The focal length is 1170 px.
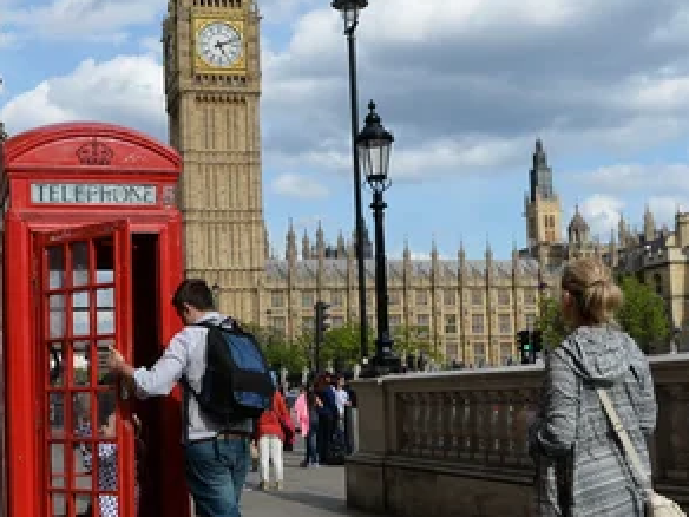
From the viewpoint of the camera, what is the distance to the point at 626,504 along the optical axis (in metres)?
4.47

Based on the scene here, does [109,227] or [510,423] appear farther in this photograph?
[510,423]

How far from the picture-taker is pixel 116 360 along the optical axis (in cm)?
631

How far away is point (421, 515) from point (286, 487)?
19.9 feet

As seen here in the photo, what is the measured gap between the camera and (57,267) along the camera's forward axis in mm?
7024

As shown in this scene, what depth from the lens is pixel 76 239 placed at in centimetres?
679

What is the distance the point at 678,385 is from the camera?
791 cm

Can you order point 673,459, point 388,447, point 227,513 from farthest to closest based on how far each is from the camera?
point 388,447
point 673,459
point 227,513

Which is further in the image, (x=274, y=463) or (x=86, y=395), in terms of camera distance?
(x=274, y=463)

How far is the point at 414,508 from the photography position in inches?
458

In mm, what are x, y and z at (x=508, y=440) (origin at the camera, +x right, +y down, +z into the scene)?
(1391, 1548, 10046)

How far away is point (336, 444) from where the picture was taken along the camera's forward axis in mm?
23193

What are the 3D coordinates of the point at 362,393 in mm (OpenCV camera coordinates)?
(191, 1478, 12871)

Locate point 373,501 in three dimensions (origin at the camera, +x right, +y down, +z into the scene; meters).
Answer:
(0.31, 2.61, 12.54)

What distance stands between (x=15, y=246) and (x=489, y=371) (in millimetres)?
4550

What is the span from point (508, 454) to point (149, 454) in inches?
136

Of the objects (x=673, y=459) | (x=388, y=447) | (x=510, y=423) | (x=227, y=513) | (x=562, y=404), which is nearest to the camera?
(x=562, y=404)

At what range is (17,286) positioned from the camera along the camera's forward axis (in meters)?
7.12

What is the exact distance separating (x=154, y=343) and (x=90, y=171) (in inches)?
55.3

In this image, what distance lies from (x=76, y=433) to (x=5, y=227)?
1375 mm

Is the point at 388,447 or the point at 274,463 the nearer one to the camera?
the point at 388,447

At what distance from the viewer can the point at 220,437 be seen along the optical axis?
6592 mm

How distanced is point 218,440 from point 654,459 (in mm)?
3269
